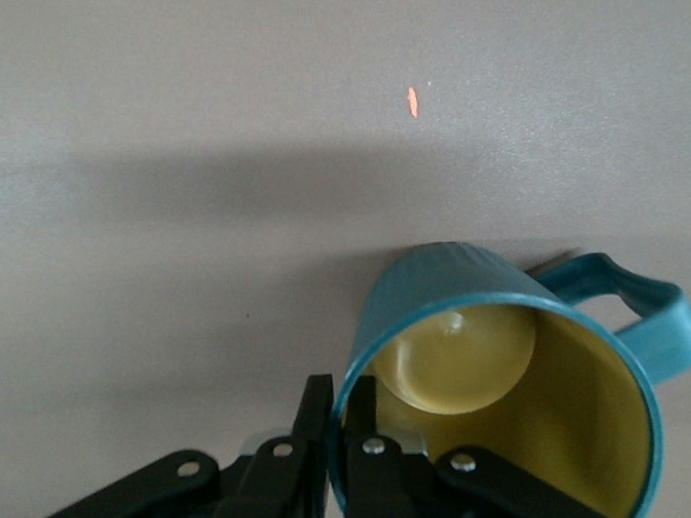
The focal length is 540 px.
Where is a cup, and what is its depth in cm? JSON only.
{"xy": [485, 357], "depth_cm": 20.9}
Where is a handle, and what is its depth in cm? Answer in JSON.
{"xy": [666, 340], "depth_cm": 15.4}
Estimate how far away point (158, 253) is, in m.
0.223
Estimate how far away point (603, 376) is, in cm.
16.0
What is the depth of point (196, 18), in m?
0.213
